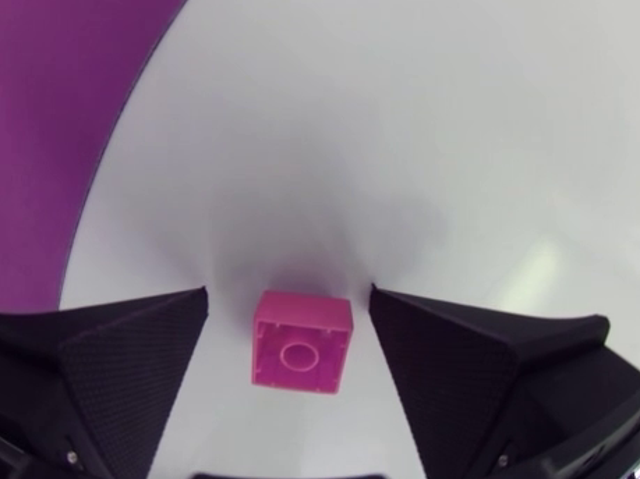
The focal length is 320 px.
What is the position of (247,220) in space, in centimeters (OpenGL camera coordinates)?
(-2.6, 0.7, -11.1)

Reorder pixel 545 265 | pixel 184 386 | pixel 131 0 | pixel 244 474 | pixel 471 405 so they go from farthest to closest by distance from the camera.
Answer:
pixel 244 474 → pixel 184 386 → pixel 545 265 → pixel 131 0 → pixel 471 405

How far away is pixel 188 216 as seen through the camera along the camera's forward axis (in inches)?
4.36

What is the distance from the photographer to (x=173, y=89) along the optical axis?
3.79 inches

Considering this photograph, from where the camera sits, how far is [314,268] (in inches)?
4.56

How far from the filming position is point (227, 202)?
4.29 inches

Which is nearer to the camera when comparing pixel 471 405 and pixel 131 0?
pixel 471 405

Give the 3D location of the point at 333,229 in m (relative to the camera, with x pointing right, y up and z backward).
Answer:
(0.005, 0.004, -0.111)

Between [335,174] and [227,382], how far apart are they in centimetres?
10.7

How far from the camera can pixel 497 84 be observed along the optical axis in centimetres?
9.3

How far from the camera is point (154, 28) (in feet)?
0.285

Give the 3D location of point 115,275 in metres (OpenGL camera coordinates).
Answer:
(-0.091, -0.018, -0.120)

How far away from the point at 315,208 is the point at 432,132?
49mm

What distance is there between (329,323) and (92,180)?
0.112 m

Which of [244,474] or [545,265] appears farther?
[244,474]

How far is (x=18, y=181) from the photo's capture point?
0.106 metres

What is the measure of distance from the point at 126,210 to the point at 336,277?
88mm

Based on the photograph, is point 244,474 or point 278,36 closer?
point 278,36

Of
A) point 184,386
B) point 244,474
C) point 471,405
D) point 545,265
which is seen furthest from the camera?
point 244,474

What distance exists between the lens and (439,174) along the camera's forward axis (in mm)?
104

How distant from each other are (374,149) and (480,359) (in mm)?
74

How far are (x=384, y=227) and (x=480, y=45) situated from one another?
0.078 metres

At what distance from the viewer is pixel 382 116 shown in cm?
9.9
